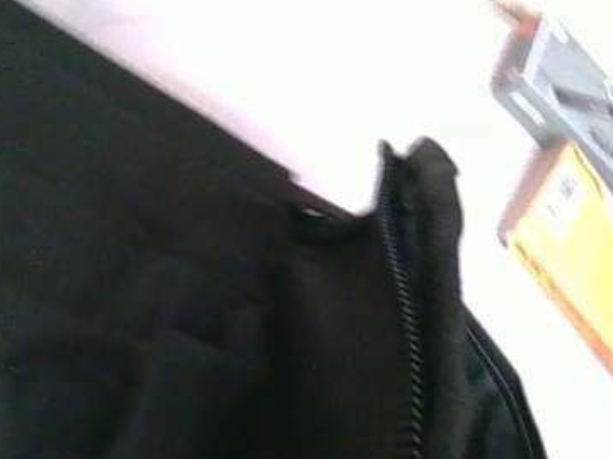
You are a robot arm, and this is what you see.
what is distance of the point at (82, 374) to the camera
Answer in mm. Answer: 195 mm
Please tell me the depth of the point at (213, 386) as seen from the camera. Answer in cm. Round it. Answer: 21 cm
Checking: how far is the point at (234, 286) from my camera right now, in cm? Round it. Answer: 24 cm
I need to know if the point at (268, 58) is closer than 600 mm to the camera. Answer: Yes
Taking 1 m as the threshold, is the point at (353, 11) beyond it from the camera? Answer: No
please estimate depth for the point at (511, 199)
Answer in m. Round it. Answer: 0.52 m
